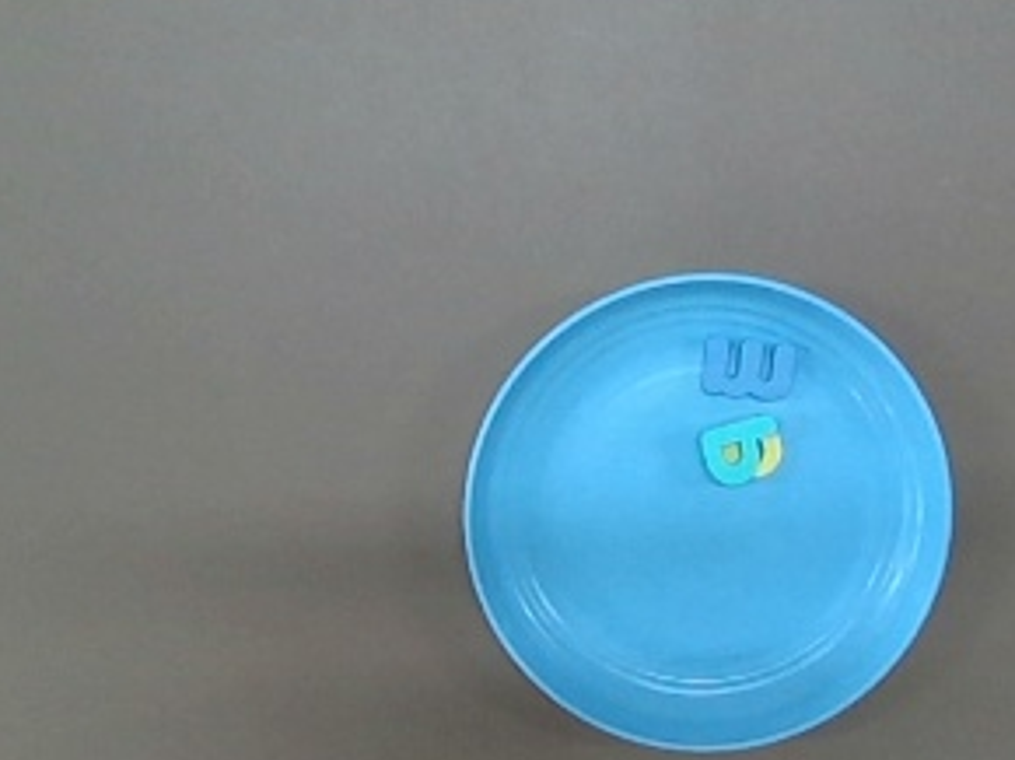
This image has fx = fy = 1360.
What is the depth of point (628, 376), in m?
0.560
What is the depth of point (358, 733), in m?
0.588
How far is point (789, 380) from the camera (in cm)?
55.9
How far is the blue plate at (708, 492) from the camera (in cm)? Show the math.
Actual size ≈ 19.7 cm
Opposite edges: (538, 682), (879, 340)
Size in pixels = sqrt((879 - 538)^2 + (682 - 340)^2) = 483 px
Depth = focal length * actual size / size in pixels = 1360 * 19.7 / 483 = 55.5 cm
